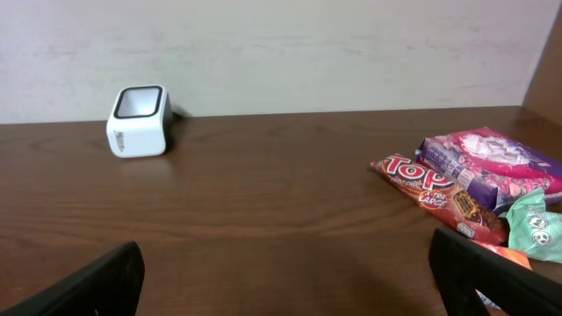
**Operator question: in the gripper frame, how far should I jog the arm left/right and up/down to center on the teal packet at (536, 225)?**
9.6 inches to the right, then 3.9 inches down

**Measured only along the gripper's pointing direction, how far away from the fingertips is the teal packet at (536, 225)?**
5.8 inches

